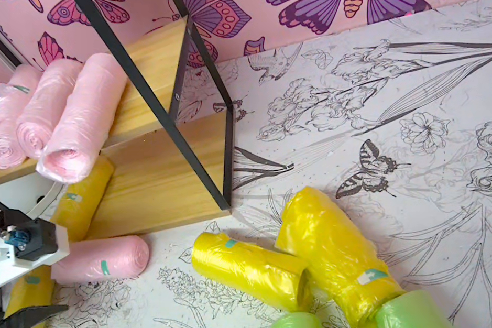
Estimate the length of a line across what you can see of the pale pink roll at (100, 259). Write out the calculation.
Real size ≈ 5.0 cm
Edge pixels: (98, 240), (102, 279)
Size in the image = √((102 − 98)² + (279 − 240)²) = 39 px
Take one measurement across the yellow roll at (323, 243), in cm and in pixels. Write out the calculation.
Real size ≈ 12.8 cm
Edge pixels: (287, 205), (380, 305)
Size in the image = √((380 − 287)² + (305 − 205)²) = 137 px
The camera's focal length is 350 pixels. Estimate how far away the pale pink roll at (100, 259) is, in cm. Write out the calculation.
Distance = focal length × real size ÷ size in the image = 350 × 5.0 ÷ 39 = 44.9 cm
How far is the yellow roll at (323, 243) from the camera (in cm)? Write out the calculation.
Distance = focal length × real size ÷ size in the image = 350 × 12.8 ÷ 137 = 32.7 cm
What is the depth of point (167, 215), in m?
0.516
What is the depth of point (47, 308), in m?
0.412
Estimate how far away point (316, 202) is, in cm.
37.6
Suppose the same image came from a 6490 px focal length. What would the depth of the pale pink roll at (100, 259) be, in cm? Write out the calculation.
Distance = focal length × real size ÷ size in the image = 6490 × 5.0 ÷ 39 = 832.1 cm
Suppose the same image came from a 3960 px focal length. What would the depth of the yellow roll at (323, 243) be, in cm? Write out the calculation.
Distance = focal length × real size ÷ size in the image = 3960 × 12.8 ÷ 137 = 370.0 cm
